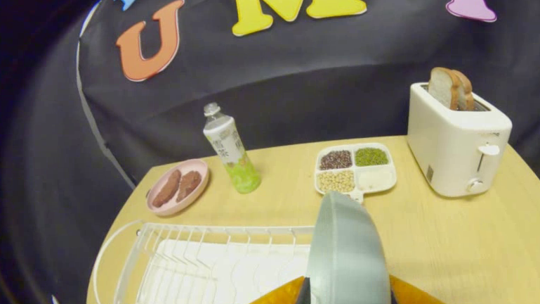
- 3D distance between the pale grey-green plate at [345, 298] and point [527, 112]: 0.860 meters
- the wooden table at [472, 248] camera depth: 0.203 meters
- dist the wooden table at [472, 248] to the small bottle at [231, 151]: 0.469 meters
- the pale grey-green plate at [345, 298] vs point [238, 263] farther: point [238, 263]
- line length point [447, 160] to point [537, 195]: 0.286 meters
